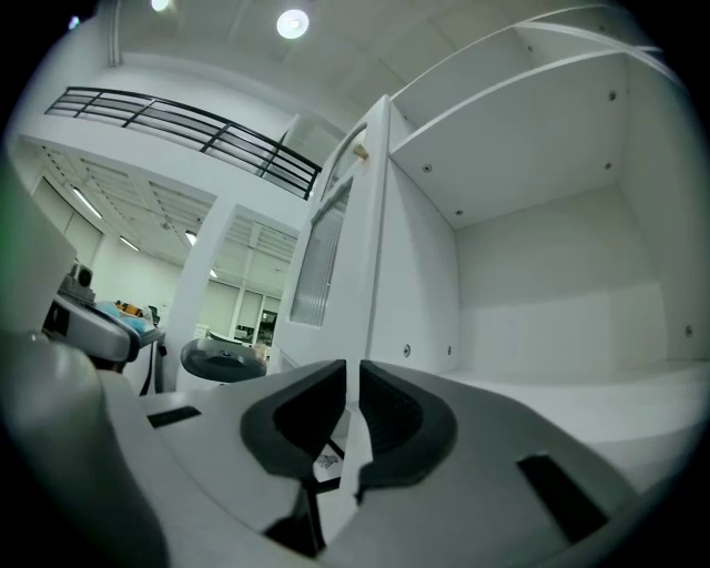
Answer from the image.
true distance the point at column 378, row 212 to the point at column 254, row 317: 600.8 cm.
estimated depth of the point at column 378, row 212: 18.4 cm.
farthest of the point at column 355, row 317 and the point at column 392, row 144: The point at column 392, row 144.
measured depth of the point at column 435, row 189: 25.6 cm.
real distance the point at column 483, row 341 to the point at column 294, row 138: 422.6 cm.
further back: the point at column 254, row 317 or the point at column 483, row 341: The point at column 254, row 317.
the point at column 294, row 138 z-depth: 275.2 cm.
